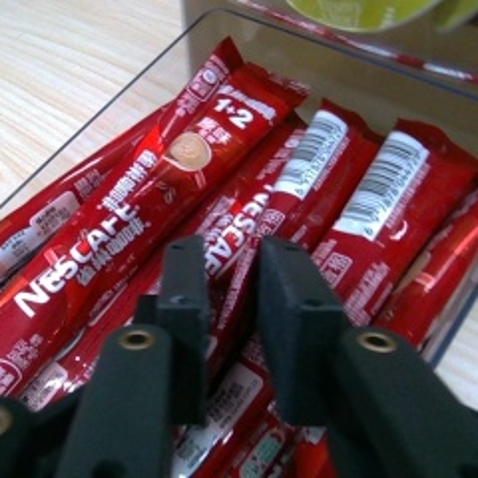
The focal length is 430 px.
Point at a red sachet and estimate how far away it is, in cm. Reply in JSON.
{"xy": [423, 176], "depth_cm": 11.3}
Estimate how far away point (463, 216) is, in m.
0.106
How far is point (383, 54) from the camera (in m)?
0.109
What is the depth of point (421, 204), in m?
0.110
